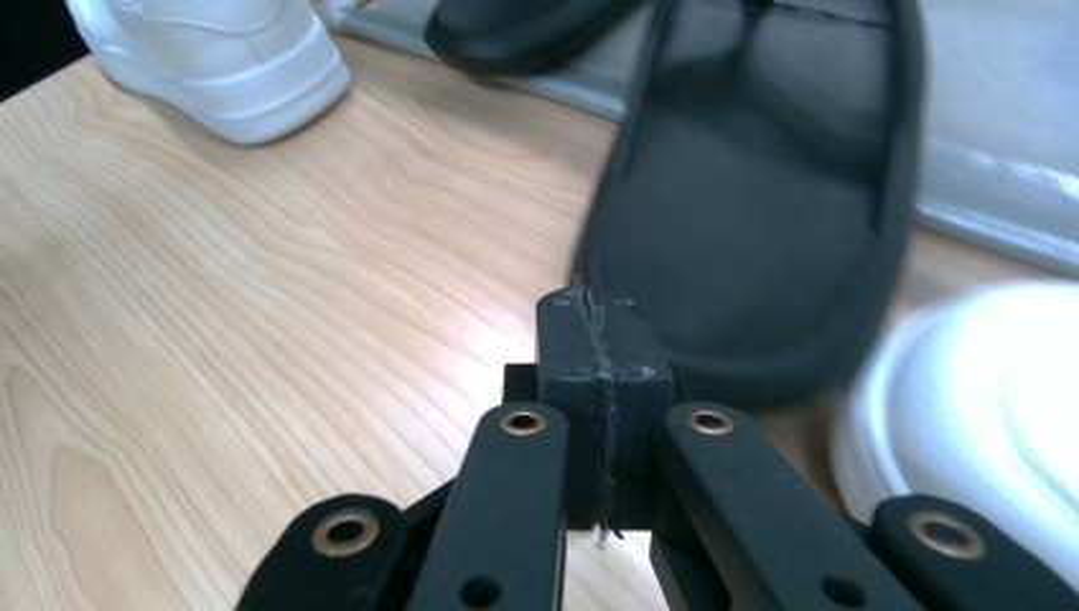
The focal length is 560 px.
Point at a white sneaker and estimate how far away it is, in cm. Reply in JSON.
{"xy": [235, 57], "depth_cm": 26.5}
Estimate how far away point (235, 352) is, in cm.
22.2
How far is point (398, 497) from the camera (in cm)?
17.7
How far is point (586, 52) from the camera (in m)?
0.294
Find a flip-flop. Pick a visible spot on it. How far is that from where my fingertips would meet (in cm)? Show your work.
Where the fingertips would meet: at (581, 337), depth ≈ 11.2 cm
Flip-flop: at (505, 36), depth ≈ 26.2 cm
Ahead = object depth - fingertip depth = 26.2 - 11.2 = 15.0 cm
Right of the fingertips ≈ -2.4 cm
Down from the fingertips ≈ -13.4 cm
Total distance = √(ahead² + right² + down²) = √(15.0² + (-2.4)² + (-13.4)²) = 20.3 cm
